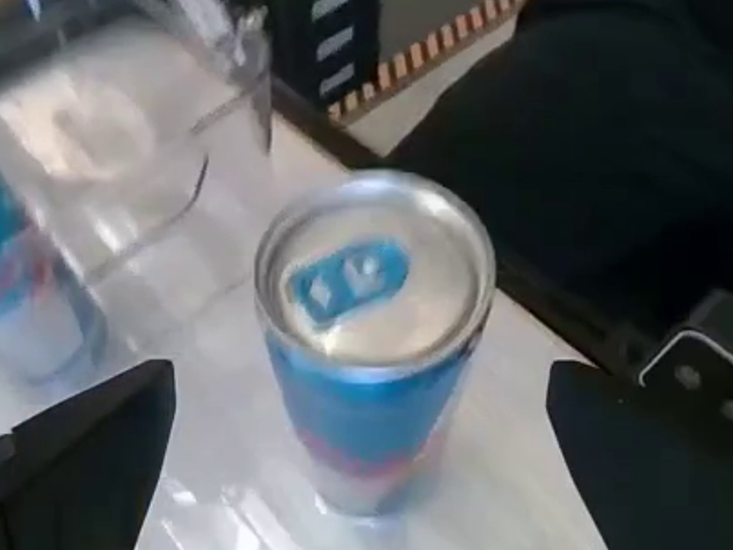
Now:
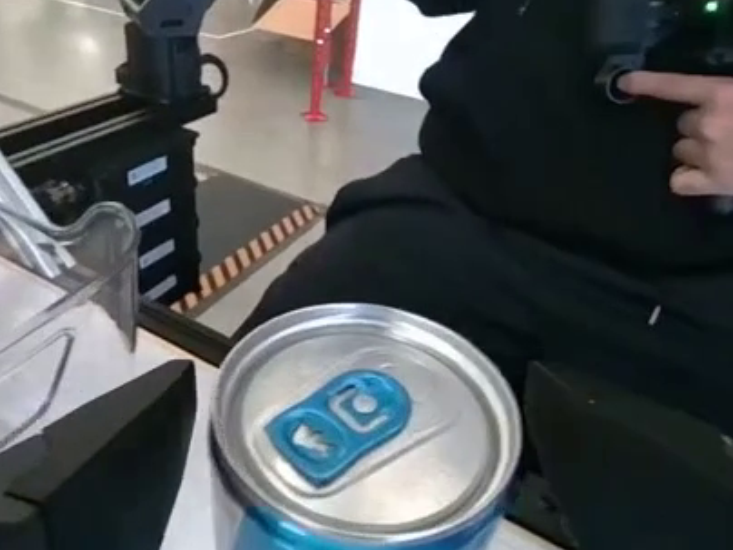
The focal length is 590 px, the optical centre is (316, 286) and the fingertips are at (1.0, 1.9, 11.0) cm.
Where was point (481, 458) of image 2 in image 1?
[456, 312]
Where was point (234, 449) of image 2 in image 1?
[266, 288]
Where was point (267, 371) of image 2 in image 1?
[304, 229]
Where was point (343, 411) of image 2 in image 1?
[351, 269]
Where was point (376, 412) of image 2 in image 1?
[375, 273]
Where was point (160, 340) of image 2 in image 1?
[309, 144]
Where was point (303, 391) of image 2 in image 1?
[325, 251]
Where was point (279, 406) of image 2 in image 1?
[305, 260]
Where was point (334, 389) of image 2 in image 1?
[348, 252]
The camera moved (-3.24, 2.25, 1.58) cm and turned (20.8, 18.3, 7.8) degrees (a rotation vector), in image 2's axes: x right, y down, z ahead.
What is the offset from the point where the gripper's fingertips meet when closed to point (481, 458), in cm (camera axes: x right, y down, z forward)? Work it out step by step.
Same point in image 1: (456, 312)
Lens distortion: small
Corrected for the turn = (456, 312) rotated by (-20.8, -18.3, -7.8) degrees = (285, 530)
Parallax in x = 285 - 481 = -196 px
Pixels from centre = 285 - 316 = -31 px
Depth = (focal length * move right - pixels from centre * move ahead) / parallax = (590 * (-3.24) - (-31) * 1.58) / (-196) = (-1911.6 - (-48.98)) / (-196) = -1862.62 / (-196) = 9.5 cm
Right of the camera = (x - centre x) * depth / focal length = (481 - 316) * 9.5 / 590 = 2.7 cm
Down from the camera = (y - centre y) * depth / focal length = (458 - 286) * 9.5 / 590 = 2.8 cm
From the fingertips = (right, down, depth) - fingertips = (2.7, 2.8, 9.5) - (1.0, 1.9, 11.0) = (1.7, 0.9, -1.5) cm
Would closing now pinch that exact spot? yes
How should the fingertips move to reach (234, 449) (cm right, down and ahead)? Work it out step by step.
Same point in image 1: (266, 288)
Lens distortion: small
Corrected for the turn = (266, 288) rotated by (-20.8, -18.3, -7.8) degrees = (67, 547)
Parallax in x = 67 - 234 = -167 px
Pixels from centre = 67 - 316 = -249 px
Depth = (focal length * move right - pixels from centre * move ahead) / parallax = (590 * (-3.24) - (-249) * 1.58) / (-167) = (-1911.6 - (-393.42)) / (-167) = -1518.18 / (-167) = 9.1 cm
Right of the camera = (x - centre x) * depth / focal length = (234 - 316) * 9.1 / 590 = -1.3 cm
Down from the camera = (y - centre y) * depth / focal length = (449 - 286) * 9.1 / 590 = 2.5 cm
From the fingertips = (right, down, depth) - fingertips = (-1.3, 2.5, 9.1) - (1.0, 1.9, 11.0) = (-2.3, 0.6, -1.9) cm
Would closing now pinch that exact spot? maybe
